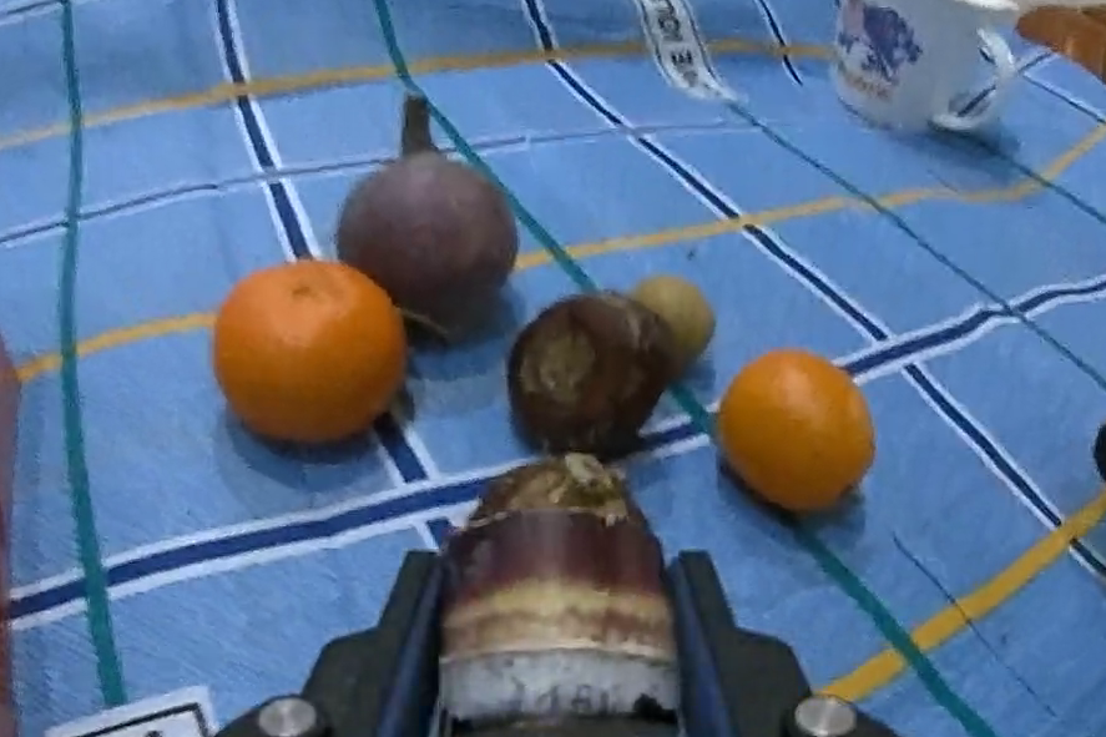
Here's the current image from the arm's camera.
Prompt: If this image loads line by line from the bottom up, which of the white mug or the orange at (797, 437) appears on screen first?
Response: the orange

Prompt: If the two were slid sideways, each keeping its distance from the camera, until they overlapped in the picture, which of the white mug or the orange at (797, 437) would be on top?
Response: the orange

Prompt: Going by the picture, should the orange at (797, 437) be shifted right or left to make it more off-centre?
Response: right

Prompt: Compared with the white mug, does the orange at (797, 437) need the focus ring turned more toward minimum focus?
Response: yes

Prompt: For someone standing in front of the camera and facing it, is the white mug to their right or left?
Response: left

